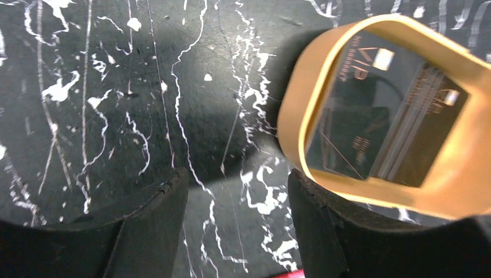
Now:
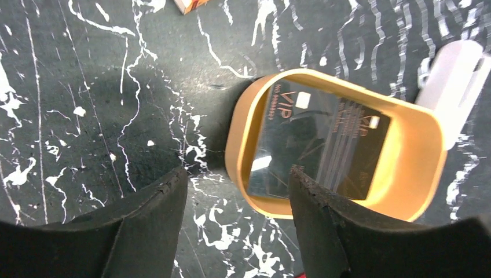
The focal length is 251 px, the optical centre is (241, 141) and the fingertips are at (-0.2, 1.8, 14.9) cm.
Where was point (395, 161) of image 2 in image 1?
[464, 148]
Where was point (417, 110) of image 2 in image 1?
out of view
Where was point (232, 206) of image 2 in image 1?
[283, 167]
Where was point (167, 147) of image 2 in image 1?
[225, 86]
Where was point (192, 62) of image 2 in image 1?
out of view
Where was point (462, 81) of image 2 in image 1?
out of view
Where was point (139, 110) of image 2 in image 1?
[202, 35]
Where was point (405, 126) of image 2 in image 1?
[485, 107]
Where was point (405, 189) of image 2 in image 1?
[471, 181]
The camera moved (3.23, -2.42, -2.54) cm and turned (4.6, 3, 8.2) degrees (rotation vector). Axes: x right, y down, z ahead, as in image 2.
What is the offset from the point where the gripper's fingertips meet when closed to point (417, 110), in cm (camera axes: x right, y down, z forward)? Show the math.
Same point in image 1: out of view, so can't triangulate
Estimated depth: about 19.7 cm
Right of the camera: about 14.1 cm
Down from the camera: about -2.5 cm
From the fingertips = (right, down, depth) - fingertips = (14.1, -2.5, 19.7) - (-0.2, 1.8, 14.9) = (14.3, -4.3, 4.8) cm
Would closing now pinch that exact spot? no
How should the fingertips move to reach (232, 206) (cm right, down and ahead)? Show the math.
Same point in image 1: (283, 167)
Lens distortion: small
Corrected for the turn = (283, 167) rotated by (-4.6, -3, -8.2) degrees = (275, 182)
Shift in x = 275 - 232 = 43 px
Pixels from centre = 275 - 241 = 34 px
Depth = (focal length * move right - pixels from centre * move ahead) / shift = (251 * 3.23 - 34 * (-2.54)) / 43 = (810.73 - (-86.36)) / 43 = 897.09 / 43 = 20.9 cm
Right of the camera = (x - centre x) * depth / focal length = (232 - 241) * 20.9 / 251 = -0.7 cm
Down from the camera = (y - centre y) * depth / focal length = (206 - 141) * 20.9 / 251 = 5.4 cm
From the fingertips = (right, down, depth) - fingertips = (-0.7, 5.4, 20.9) - (-0.2, 1.8, 14.9) = (-0.5, 3.6, 6.0) cm
Would closing now pinch that exact spot? no
